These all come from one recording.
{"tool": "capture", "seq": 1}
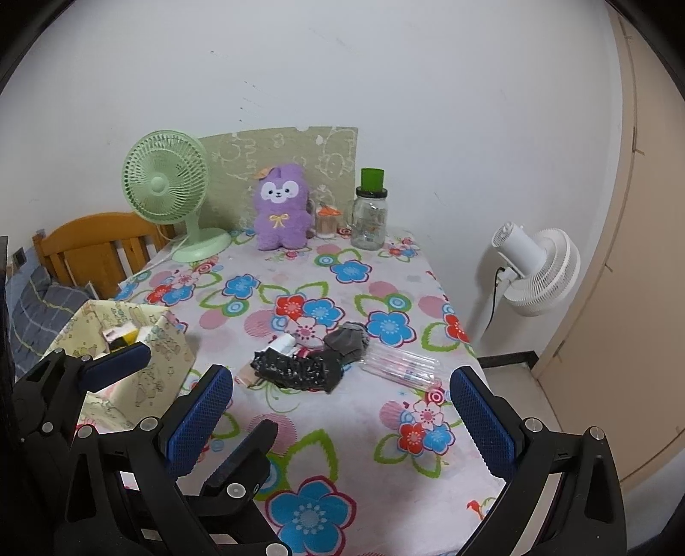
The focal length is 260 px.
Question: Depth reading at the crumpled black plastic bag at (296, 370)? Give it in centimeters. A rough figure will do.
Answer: ~30 cm

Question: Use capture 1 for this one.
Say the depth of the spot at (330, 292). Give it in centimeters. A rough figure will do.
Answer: ~48 cm

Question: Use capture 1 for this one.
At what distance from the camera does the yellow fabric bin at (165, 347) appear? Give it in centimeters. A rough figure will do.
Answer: ~26 cm

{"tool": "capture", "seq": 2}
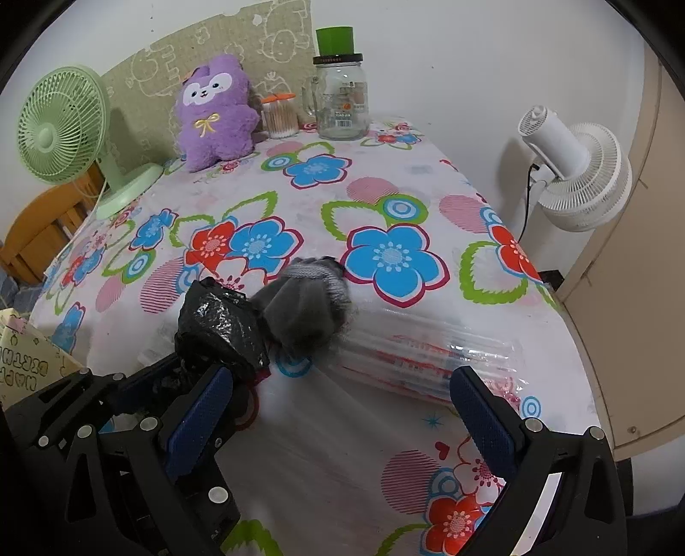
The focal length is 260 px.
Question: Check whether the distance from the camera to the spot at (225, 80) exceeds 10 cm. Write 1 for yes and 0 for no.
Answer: 1

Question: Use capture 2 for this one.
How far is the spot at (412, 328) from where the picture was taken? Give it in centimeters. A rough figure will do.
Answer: ~16 cm

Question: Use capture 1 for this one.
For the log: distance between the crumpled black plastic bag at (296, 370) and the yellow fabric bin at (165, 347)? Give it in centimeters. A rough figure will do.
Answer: ~17 cm

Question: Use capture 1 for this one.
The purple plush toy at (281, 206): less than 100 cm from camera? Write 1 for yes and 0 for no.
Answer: 1

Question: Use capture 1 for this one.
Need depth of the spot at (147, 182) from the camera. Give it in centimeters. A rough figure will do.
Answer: ~40 cm

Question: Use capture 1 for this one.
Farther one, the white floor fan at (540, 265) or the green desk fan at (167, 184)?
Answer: The white floor fan

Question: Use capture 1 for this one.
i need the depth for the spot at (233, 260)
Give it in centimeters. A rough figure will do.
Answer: ~57 cm

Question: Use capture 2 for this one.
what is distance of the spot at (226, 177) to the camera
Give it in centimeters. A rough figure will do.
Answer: ~32 cm

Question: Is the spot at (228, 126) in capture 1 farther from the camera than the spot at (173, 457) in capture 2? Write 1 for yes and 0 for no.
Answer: 1

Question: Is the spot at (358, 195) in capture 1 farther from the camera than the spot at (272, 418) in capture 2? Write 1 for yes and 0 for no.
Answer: 1

